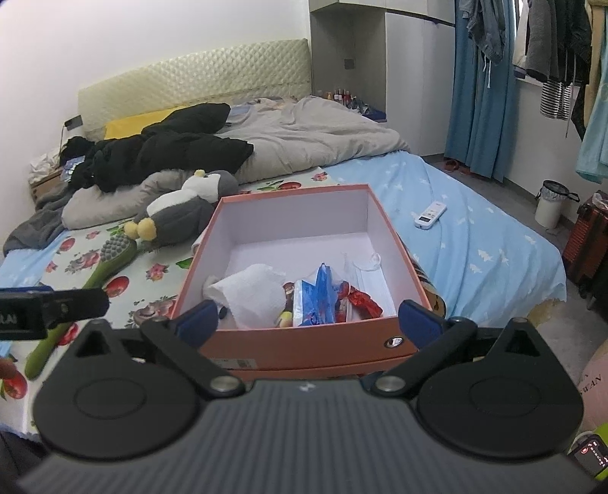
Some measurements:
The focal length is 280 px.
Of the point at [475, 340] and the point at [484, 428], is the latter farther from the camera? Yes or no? no
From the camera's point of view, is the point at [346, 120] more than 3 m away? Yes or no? no
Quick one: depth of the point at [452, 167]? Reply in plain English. Roughly 2.248 m from the viewpoint.
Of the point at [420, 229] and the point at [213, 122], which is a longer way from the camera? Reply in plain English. The point at [213, 122].
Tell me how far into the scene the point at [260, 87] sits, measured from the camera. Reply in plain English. Depth: 1.876 m.
